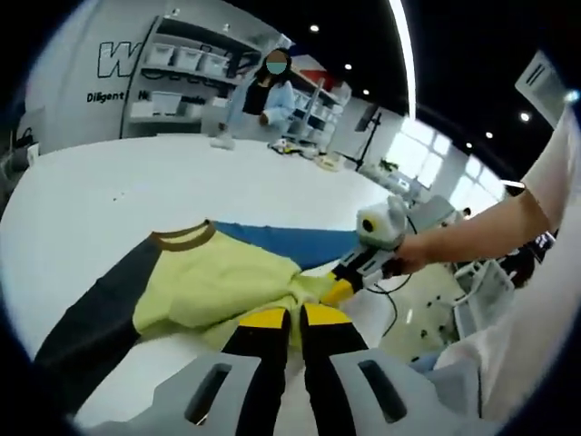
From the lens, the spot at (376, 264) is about 0.272 m away.
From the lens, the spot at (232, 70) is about 2.195 m away.
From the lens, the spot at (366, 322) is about 0.303 m away.
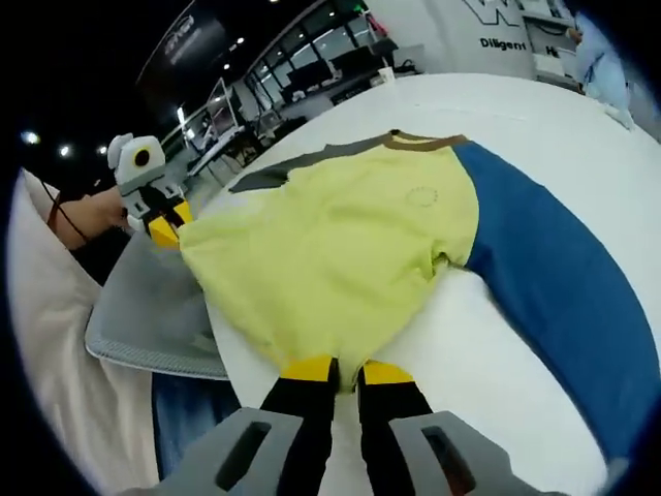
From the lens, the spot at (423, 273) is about 0.148 m away.
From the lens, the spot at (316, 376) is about 0.090 m away.
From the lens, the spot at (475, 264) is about 0.144 m away.
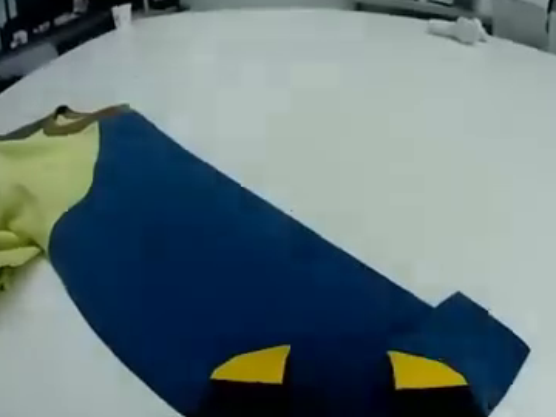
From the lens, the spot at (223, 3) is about 2.182 m away.
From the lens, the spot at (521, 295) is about 0.141 m away.
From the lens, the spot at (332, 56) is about 0.452 m away.
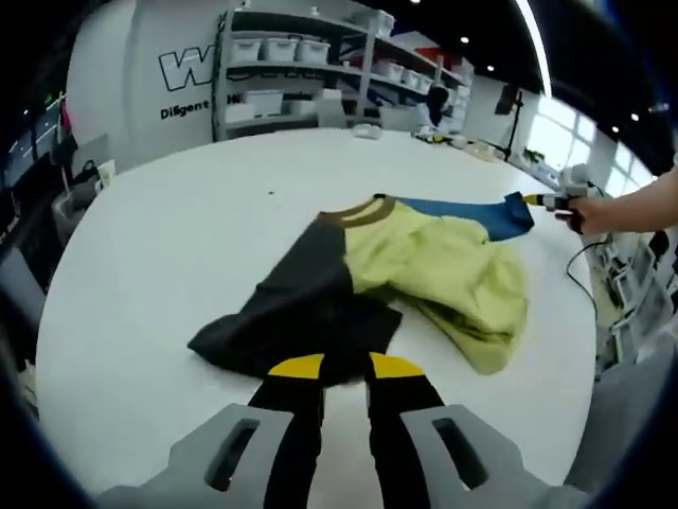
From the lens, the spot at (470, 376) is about 0.153 m away.
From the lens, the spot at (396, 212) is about 0.339 m away.
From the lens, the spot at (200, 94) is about 1.502 m away.
